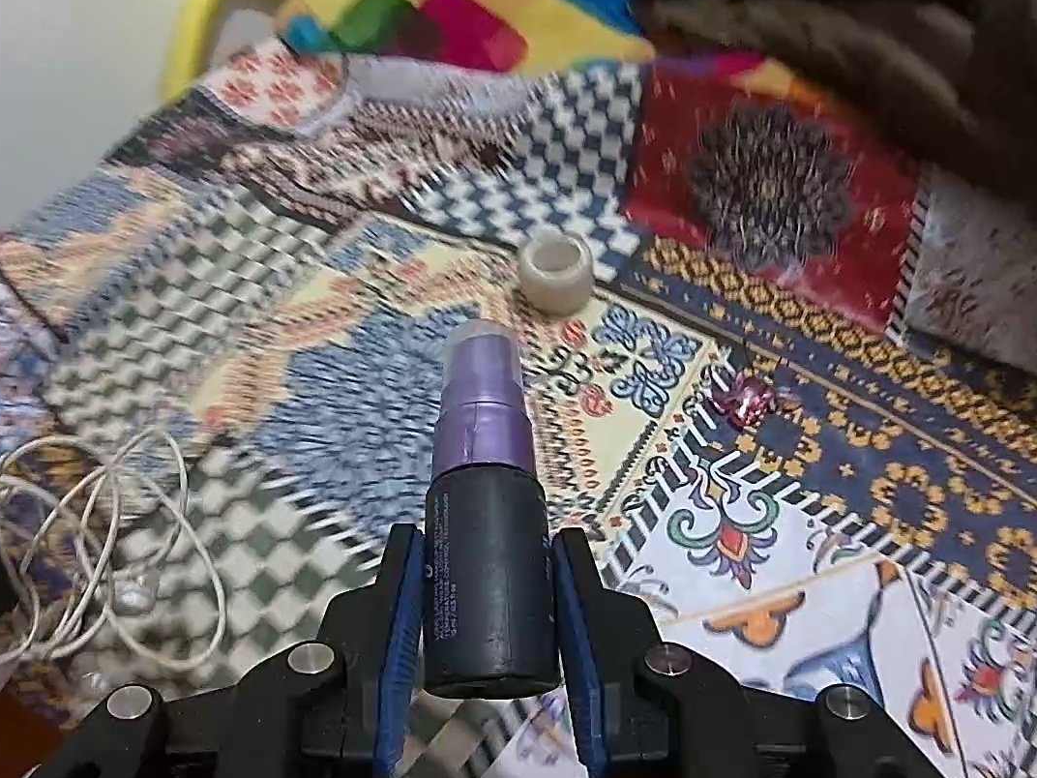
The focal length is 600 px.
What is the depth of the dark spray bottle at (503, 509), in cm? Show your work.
Physical span ≈ 2.4 cm
Endpoints: (425, 509), (547, 509)
Span in pixels = 547 - 425 = 122 px
Distance = focal length · physical span / span in pixels = 600 · 2.4 / 122 = 11.8 cm
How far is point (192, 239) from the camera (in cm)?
36.7
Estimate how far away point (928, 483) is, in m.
0.214
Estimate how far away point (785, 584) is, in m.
0.204
